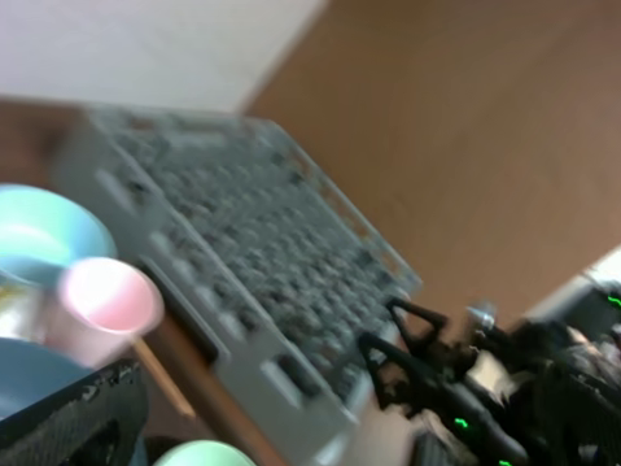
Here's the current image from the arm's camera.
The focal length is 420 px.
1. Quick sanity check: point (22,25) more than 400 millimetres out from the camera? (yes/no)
Yes.
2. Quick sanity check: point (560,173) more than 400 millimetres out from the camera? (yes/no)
Yes.
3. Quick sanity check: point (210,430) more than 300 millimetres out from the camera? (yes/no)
Yes.
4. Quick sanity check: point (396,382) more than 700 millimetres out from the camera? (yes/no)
No.
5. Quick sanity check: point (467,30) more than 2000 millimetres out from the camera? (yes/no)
No.
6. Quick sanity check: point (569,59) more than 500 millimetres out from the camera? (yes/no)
Yes.
